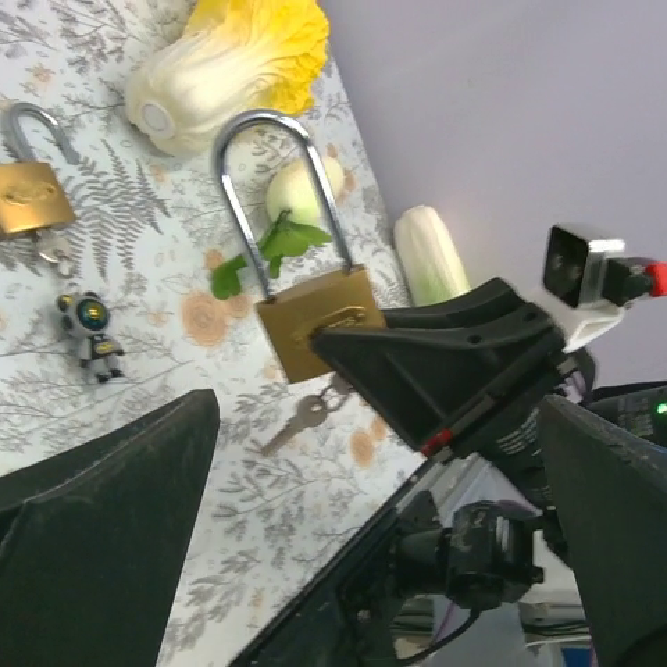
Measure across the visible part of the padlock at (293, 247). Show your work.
Physical size ~ 10.1 cm
Opposite edges: (239, 114), (326, 326)
Size in the image = sqrt((326 - 239)**2 + (326 - 114)**2) = 229 px
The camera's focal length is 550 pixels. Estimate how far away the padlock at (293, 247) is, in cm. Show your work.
Distance from the camera = focal length * physical size / size in the image = 550 * 10.1 / 229 = 24.3 cm
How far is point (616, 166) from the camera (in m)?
0.638
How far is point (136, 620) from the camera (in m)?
0.102
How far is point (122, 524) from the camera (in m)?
0.096
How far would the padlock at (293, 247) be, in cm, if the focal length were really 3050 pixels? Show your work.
Distance from the camera = focal length * physical size / size in the image = 3050 * 10.1 / 229 = 134.5 cm
